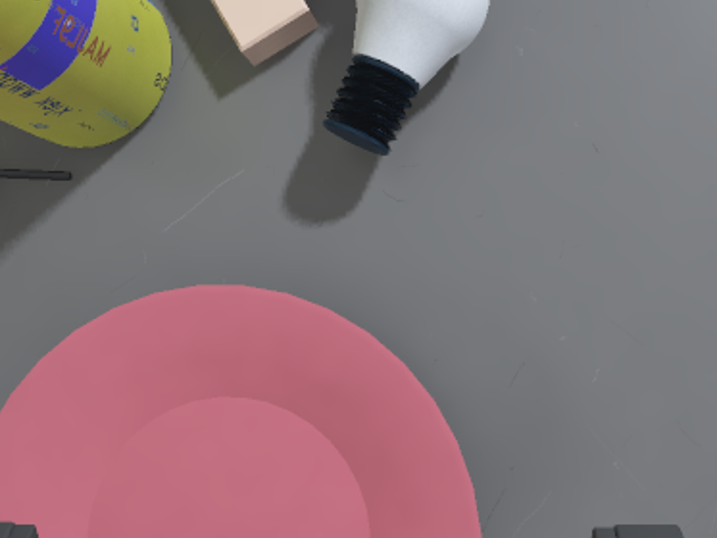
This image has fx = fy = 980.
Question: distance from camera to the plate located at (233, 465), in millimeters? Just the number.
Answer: 349

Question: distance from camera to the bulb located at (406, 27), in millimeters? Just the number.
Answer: 316

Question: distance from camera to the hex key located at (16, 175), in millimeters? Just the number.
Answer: 373

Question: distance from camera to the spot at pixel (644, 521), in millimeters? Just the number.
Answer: 329

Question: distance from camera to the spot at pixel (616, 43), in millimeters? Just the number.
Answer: 344

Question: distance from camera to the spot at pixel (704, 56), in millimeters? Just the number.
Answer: 338

